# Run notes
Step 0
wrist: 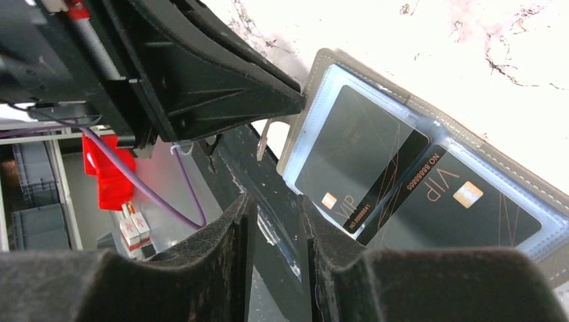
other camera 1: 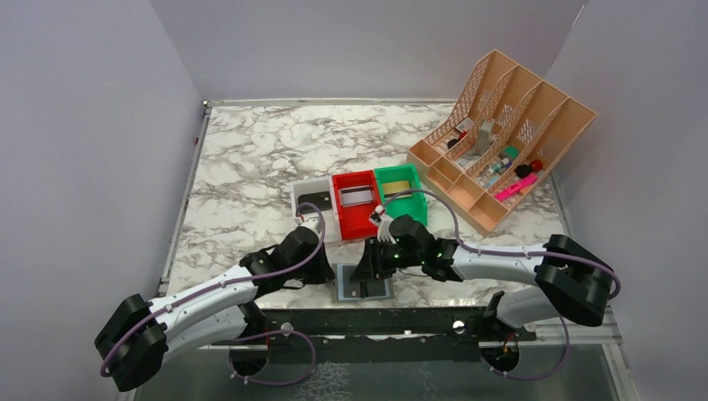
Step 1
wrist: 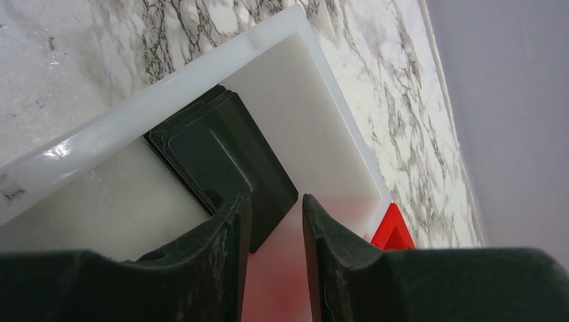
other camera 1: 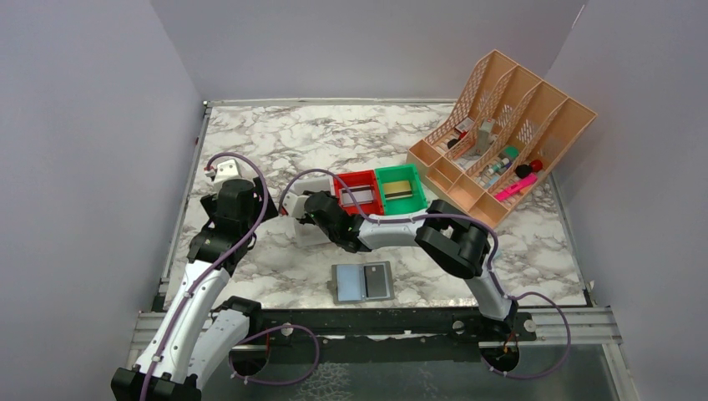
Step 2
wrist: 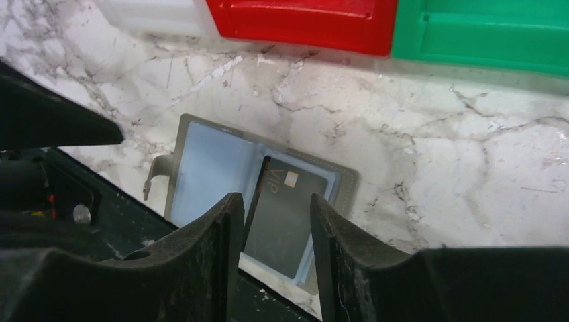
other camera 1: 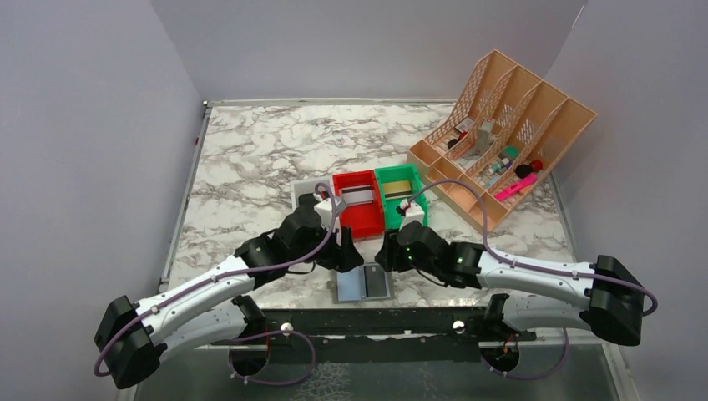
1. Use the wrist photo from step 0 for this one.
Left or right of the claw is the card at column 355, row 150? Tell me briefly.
Should be right.
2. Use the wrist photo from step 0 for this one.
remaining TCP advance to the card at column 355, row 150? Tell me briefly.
Around 3.4 cm to go.
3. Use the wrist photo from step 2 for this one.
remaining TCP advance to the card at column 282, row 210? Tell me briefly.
3.5 cm in the pointing direction.
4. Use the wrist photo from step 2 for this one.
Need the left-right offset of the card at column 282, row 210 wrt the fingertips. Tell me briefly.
Roughly 0.2 cm right for the card at column 282, row 210.
